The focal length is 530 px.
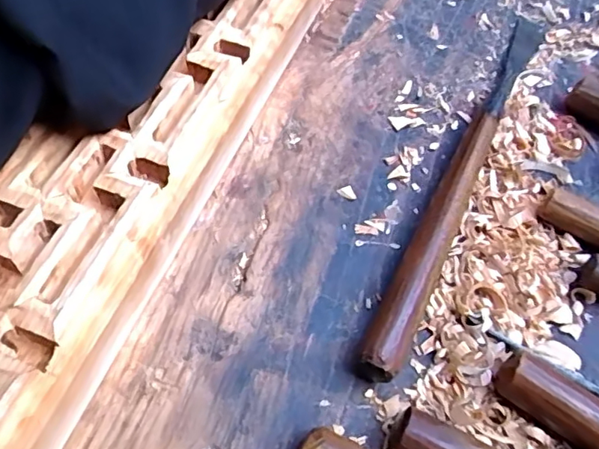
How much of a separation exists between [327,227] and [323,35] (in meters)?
0.135

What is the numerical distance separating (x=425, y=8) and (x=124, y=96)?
0.211 metres

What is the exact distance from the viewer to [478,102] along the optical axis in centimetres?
29.9

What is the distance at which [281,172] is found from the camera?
0.263 meters

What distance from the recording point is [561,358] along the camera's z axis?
221mm

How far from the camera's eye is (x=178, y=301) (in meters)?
0.225

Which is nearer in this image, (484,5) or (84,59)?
(84,59)

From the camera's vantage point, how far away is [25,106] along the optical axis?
205 mm

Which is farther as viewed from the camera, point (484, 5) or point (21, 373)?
point (484, 5)

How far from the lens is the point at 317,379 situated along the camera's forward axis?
0.211m

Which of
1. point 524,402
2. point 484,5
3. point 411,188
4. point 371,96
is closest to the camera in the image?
point 524,402

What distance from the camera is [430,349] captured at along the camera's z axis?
22.0 cm

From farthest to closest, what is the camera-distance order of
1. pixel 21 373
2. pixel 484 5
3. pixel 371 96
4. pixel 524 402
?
pixel 484 5, pixel 371 96, pixel 524 402, pixel 21 373

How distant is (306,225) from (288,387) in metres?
0.075

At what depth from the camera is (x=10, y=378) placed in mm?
174

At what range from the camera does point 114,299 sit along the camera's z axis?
0.197 m

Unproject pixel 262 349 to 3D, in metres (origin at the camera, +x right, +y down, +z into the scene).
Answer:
(-0.015, 0.050, 0.215)

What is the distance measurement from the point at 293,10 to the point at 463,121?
110mm

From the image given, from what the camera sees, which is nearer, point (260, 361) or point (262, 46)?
point (260, 361)

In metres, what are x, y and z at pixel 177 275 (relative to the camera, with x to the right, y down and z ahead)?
(-0.052, 0.022, 0.230)

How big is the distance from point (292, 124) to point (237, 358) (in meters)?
0.127

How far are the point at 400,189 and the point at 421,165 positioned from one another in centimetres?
2.0

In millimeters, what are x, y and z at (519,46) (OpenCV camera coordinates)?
(135, -109, 327)
